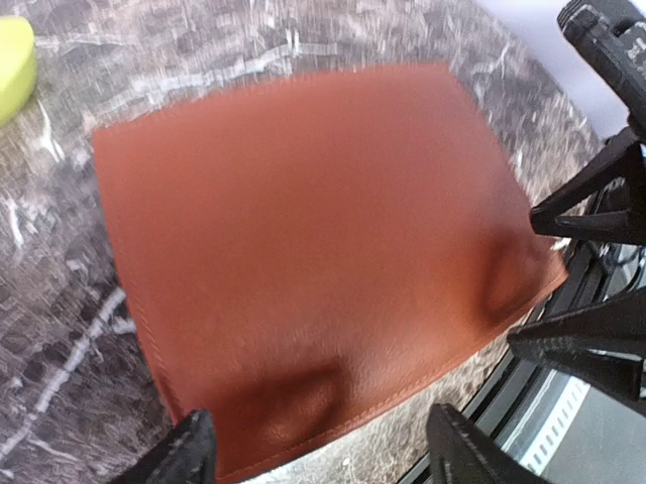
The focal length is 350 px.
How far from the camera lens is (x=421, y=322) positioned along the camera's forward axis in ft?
0.473

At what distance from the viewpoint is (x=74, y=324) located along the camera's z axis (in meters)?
0.184

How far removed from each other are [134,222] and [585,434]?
430mm

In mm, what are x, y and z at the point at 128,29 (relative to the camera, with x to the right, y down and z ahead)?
(-181, -209, 260)

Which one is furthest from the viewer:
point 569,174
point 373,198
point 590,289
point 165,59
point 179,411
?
point 569,174

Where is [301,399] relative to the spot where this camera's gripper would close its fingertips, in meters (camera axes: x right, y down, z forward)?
(-0.007, 0.005, 0.030)

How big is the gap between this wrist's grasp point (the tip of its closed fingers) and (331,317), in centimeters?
5.0

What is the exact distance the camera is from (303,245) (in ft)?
0.467

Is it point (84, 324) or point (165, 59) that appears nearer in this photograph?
point (84, 324)

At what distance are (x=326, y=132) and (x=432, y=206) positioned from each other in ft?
0.207

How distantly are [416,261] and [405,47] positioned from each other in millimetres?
296

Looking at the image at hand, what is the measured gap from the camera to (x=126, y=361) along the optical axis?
18.7 cm

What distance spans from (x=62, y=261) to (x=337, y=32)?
0.329 metres

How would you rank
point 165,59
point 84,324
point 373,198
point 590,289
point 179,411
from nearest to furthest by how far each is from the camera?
point 179,411, point 373,198, point 84,324, point 165,59, point 590,289

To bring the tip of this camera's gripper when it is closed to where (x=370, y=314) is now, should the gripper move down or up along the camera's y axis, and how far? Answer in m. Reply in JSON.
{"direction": "up", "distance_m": 0.025}

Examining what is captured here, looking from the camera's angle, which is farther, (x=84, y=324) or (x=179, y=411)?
(x=84, y=324)

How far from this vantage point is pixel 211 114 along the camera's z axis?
152 mm

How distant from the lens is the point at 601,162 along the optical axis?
127mm

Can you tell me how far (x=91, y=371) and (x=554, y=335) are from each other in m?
0.246

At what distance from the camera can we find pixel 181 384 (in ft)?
0.375

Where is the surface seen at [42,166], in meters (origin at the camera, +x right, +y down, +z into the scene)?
(-0.209, -0.059, 0.206)

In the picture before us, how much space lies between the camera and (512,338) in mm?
125

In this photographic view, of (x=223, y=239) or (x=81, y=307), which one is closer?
(x=223, y=239)

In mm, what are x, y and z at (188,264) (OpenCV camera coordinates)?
(-49, 8, 129)

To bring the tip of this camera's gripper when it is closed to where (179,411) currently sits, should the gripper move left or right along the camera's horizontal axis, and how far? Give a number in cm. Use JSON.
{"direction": "left", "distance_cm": 5.3}

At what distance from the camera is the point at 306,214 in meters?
0.147

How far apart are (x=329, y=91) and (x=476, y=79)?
0.934ft
